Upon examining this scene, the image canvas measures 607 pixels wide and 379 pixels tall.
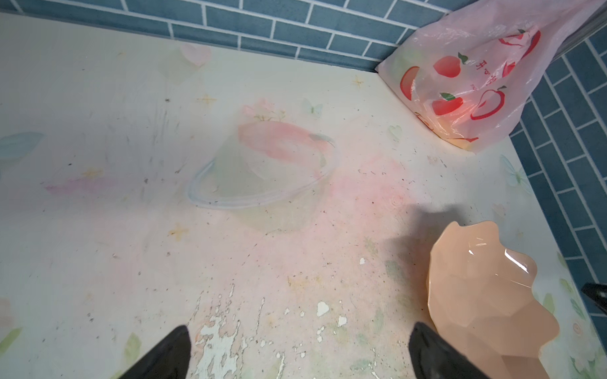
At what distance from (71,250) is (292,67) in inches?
18.07

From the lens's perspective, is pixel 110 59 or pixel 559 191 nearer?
pixel 110 59

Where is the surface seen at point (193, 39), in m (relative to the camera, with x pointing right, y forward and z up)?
(-0.216, 0.451, 0.273)

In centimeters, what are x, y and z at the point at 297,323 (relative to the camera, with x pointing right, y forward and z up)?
(-0.8, 31.1, -18.0)

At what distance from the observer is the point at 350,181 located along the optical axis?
0.428 metres

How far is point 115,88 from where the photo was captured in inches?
13.89

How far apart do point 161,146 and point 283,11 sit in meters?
0.319

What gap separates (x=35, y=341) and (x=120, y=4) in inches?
18.42

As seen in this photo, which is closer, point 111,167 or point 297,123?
point 111,167

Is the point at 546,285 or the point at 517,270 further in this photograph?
the point at 546,285

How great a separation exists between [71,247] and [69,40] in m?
0.311

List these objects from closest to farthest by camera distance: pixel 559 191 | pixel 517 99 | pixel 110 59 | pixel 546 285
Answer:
pixel 110 59, pixel 517 99, pixel 546 285, pixel 559 191

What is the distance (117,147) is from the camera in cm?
32.2

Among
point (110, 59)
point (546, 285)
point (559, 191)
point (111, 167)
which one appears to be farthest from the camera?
point (559, 191)

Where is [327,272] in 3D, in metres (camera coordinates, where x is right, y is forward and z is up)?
(0.038, 0.351, -0.124)

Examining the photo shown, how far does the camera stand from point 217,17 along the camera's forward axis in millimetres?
424

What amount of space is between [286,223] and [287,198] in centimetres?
4.0

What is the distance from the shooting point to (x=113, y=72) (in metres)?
0.362

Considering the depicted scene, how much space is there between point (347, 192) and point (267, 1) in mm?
352

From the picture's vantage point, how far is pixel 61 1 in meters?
0.367

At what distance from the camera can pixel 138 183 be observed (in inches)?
12.34

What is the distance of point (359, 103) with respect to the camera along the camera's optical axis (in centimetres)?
51.3

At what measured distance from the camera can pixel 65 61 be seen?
0.345 meters
